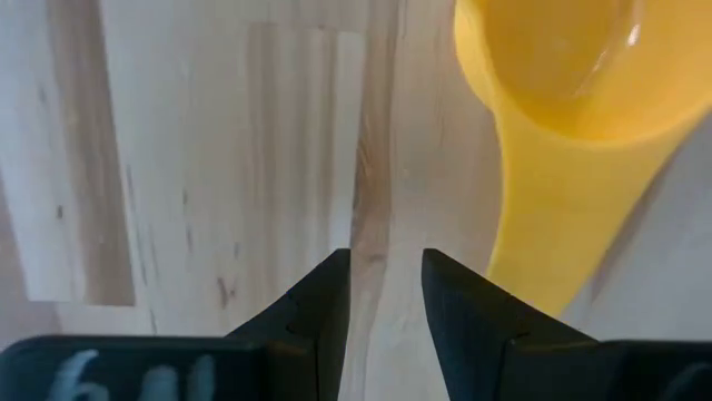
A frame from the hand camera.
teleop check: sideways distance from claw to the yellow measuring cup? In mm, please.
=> 70 mm right
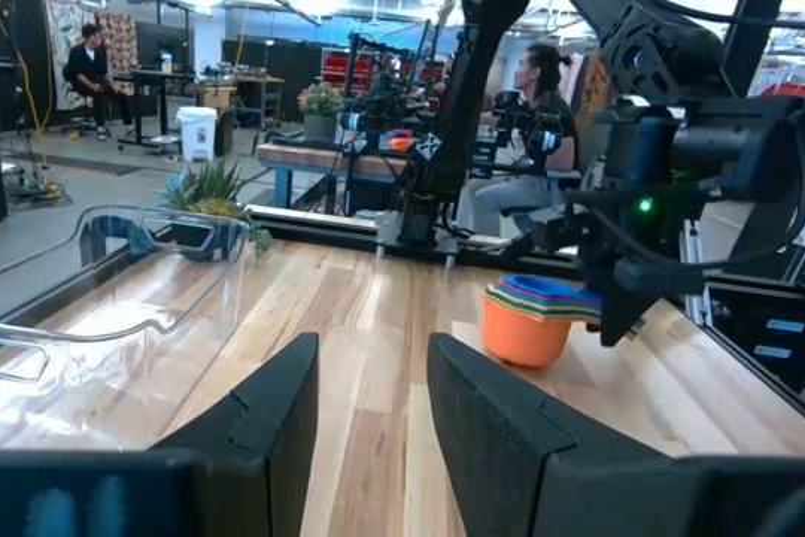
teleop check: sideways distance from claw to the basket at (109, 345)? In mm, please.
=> 138 mm left
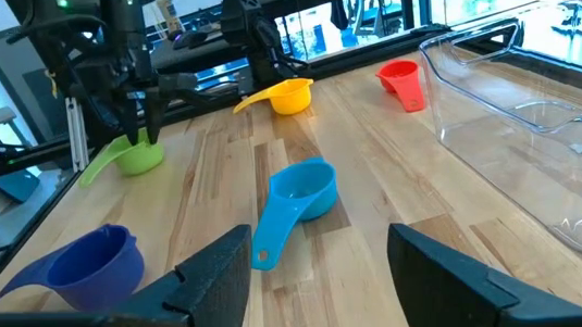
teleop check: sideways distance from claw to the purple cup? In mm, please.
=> 166 mm left
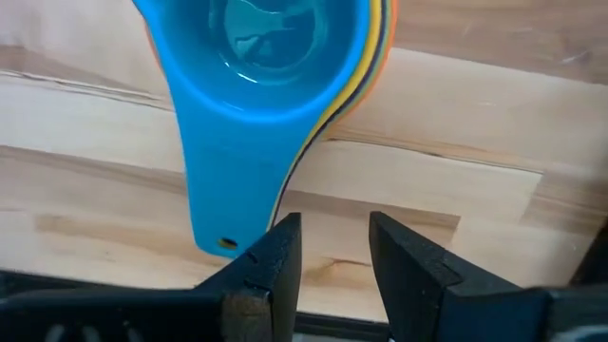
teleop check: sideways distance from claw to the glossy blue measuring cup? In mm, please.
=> 32 mm left
